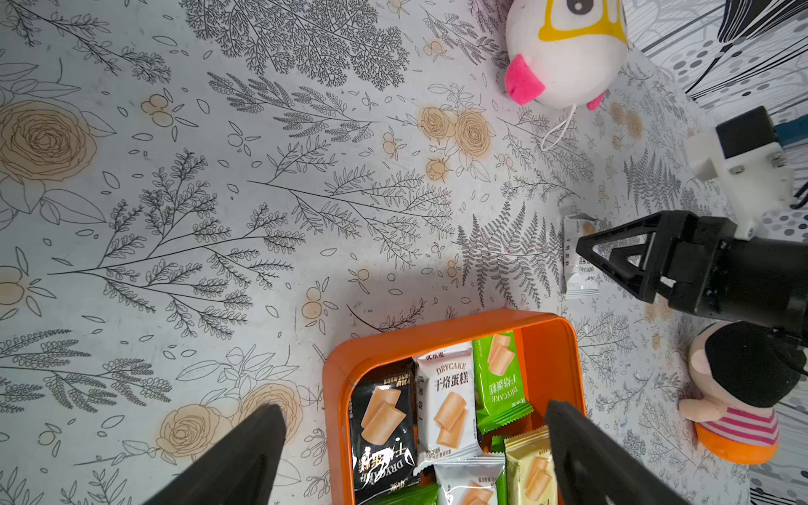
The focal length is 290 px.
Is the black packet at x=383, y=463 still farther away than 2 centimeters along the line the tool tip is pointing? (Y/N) Y
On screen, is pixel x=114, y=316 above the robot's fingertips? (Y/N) Y
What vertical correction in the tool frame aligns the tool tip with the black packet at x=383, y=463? down 9.7 centimeters
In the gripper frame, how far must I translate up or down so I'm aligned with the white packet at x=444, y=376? down 7.0 centimeters
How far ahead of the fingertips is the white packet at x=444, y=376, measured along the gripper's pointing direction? about 7.7 centimeters
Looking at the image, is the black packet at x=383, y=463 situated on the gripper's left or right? left
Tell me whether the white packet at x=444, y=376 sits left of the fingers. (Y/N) N
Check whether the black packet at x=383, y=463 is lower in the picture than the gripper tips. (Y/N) Y
